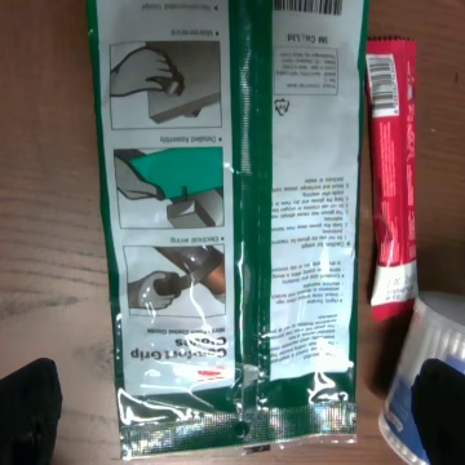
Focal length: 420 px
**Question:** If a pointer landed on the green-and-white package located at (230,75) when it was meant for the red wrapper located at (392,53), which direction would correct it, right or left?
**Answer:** right

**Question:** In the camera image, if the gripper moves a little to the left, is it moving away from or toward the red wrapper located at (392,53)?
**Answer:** away from

